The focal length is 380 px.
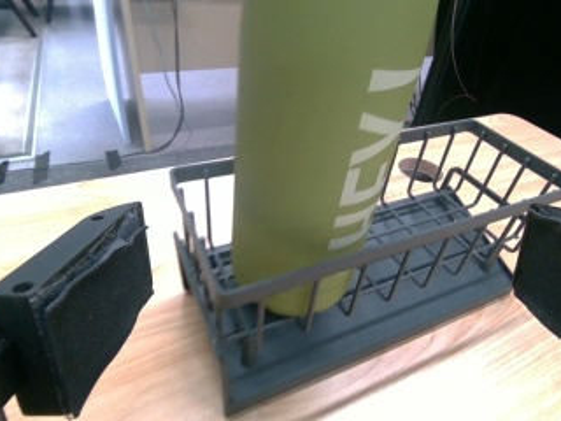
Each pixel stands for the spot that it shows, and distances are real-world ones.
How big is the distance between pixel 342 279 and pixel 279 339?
0.058 metres

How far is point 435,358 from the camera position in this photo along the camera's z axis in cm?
24.1

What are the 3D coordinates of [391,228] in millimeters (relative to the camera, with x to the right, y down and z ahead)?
(80, 13, 272)

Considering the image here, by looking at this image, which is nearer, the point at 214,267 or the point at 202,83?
the point at 214,267

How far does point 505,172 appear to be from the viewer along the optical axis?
0.428m

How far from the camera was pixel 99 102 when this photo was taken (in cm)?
195.6

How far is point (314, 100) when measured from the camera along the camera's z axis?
125mm

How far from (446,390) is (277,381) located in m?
0.104

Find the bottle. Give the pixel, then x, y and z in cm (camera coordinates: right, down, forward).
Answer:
[319,149], at (1.4, -2.1, 13.5)

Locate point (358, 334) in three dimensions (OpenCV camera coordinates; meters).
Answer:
(0.048, 0.076, 0.233)

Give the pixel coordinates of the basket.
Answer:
(456,255)

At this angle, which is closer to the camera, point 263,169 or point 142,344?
point 263,169

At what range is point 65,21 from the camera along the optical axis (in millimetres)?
2942

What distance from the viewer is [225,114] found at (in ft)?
6.246

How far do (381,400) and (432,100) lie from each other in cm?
111.6

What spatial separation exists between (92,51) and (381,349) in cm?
284.8

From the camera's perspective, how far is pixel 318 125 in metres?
0.130

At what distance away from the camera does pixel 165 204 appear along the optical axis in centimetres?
34.3

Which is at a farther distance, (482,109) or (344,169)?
(482,109)
